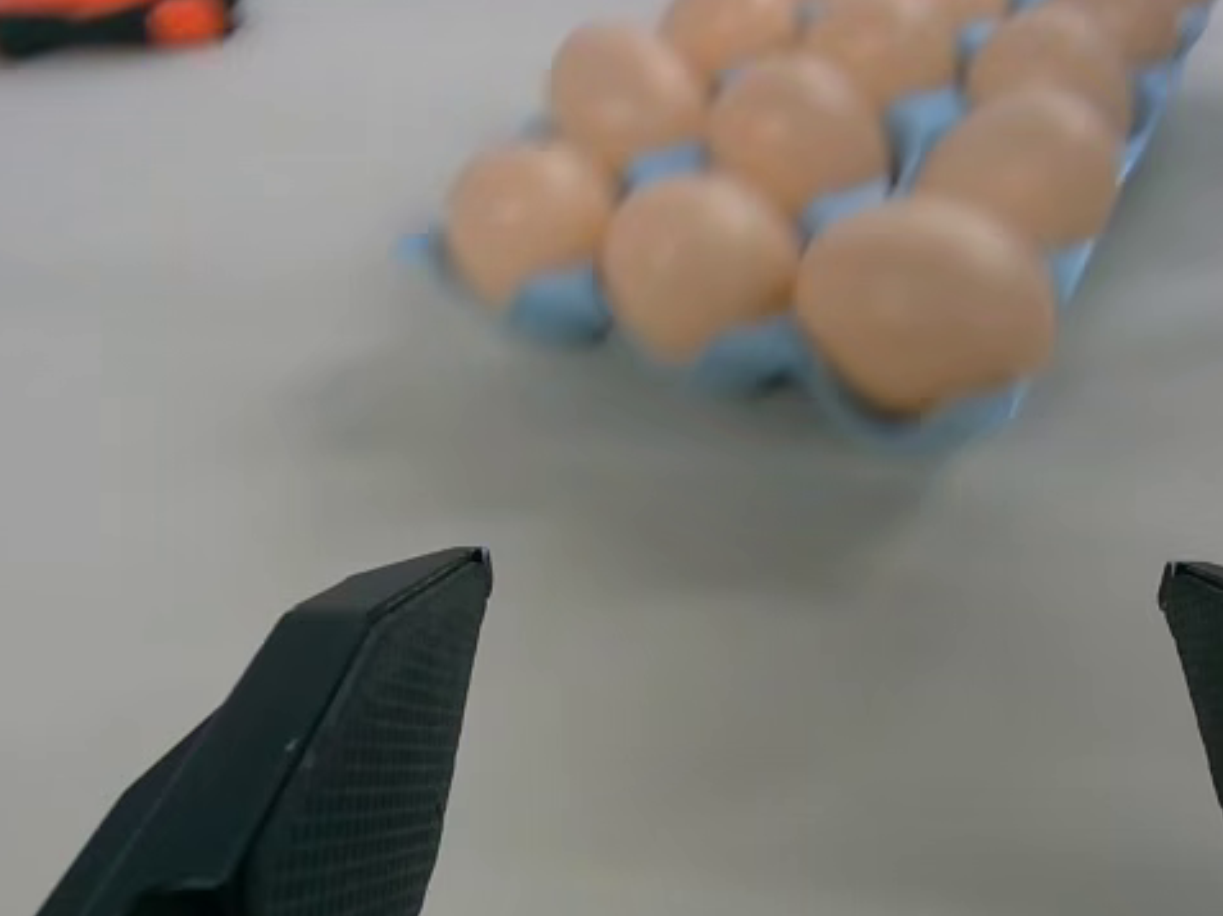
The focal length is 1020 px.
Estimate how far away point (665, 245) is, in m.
0.197
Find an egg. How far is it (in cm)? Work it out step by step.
Location: (924, 304)
Opposite edges: (810, 340), (1040, 261)
Size in pixels = sqrt((1040 - 810)^2 + (340 - 261)^2) = 243 px
Physical size: about 4.5 cm
Distance from the camera = focal length * physical size / size in pixels = 1020 * 4.5 / 243 = 18.9 cm
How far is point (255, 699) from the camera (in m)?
0.066
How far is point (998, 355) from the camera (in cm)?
18.0
